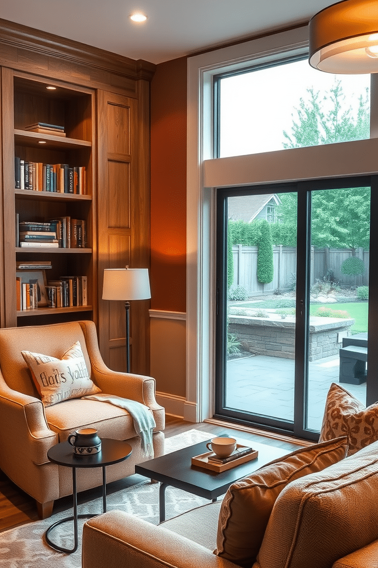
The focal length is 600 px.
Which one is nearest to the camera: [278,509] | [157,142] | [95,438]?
[278,509]

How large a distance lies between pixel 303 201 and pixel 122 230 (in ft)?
4.98

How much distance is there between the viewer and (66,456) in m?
2.93

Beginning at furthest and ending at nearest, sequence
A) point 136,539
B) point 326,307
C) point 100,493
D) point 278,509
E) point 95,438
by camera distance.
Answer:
point 326,307
point 100,493
point 95,438
point 136,539
point 278,509

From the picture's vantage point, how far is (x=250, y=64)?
4.73 meters

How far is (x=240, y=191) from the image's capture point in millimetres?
4842

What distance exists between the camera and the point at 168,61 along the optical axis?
5.09 m

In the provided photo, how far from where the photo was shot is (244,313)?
4.89m

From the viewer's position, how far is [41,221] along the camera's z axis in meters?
4.84

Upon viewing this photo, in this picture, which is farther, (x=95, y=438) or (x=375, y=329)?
(x=375, y=329)

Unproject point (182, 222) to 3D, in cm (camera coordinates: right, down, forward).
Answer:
(-5, -51, 503)

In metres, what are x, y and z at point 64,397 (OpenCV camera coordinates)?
(-0.79, 0.72, 3.77)

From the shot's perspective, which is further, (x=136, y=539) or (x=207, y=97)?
(x=207, y=97)

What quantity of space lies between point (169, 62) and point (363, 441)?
379cm

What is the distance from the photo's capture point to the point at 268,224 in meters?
4.69

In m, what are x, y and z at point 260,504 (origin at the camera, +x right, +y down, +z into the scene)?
(0.19, 0.57, 1.55)

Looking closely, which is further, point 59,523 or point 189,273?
point 189,273

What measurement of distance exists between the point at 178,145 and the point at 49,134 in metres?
1.09

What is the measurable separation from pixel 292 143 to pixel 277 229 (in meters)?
0.63

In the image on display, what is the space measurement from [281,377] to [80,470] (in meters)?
1.91

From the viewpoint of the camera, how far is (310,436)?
446 cm

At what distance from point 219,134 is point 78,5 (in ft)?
5.03

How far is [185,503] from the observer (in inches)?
133
